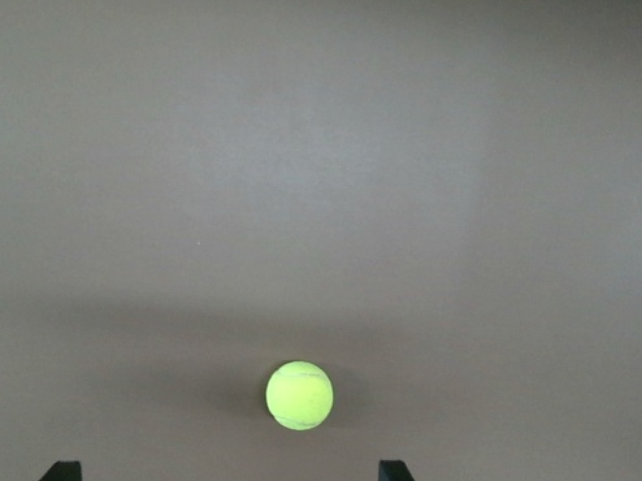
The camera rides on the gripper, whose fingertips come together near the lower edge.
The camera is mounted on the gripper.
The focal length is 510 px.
Q: Would lining up on the tennis ball mean heading right?
[A] Yes
[B] No
A: A
Q: Please estimate how far the tennis ball lies ahead of the gripper tips along its pointing axis.
[A] 11.9 inches
[B] 5.9 inches
[C] 2.9 inches
A: A
